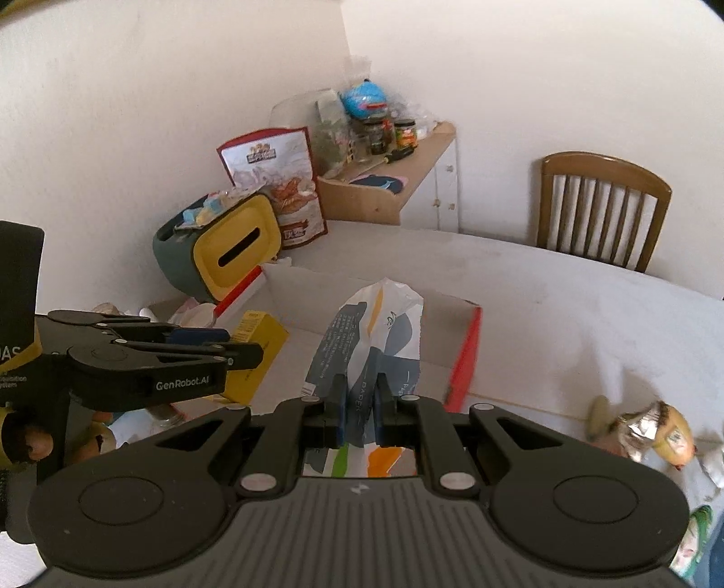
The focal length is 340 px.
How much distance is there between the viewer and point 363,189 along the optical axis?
63.7cm

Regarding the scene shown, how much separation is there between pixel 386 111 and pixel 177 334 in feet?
3.148

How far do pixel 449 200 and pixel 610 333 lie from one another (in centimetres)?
74.6

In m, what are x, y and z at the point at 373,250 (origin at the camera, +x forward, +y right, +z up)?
(0.595, 0.025, 0.092)

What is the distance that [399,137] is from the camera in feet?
2.907

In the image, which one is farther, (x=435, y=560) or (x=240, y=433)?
(x=240, y=433)

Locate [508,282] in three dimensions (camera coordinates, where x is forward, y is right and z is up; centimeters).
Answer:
(47.4, 22.4, 3.0)

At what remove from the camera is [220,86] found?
22.77 inches

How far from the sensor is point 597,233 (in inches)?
35.90

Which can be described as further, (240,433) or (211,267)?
(211,267)

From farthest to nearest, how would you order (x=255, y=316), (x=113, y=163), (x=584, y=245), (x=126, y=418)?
(x=584, y=245) → (x=113, y=163) → (x=126, y=418) → (x=255, y=316)

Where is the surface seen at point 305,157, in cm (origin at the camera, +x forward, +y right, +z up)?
(54.1, -9.2, 25.0)

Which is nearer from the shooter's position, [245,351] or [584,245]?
[245,351]

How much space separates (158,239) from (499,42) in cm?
105.3

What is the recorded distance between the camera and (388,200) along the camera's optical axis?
0.634 m

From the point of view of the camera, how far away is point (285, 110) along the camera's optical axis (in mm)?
659

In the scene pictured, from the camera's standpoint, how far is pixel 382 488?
0.055m

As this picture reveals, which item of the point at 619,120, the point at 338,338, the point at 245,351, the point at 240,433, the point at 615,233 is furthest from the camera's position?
the point at 615,233

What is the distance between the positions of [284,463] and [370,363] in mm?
69

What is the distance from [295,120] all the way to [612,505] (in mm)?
826

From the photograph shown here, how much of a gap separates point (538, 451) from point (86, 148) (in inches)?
25.44

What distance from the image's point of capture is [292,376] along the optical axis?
414 millimetres

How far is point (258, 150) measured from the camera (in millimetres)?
527
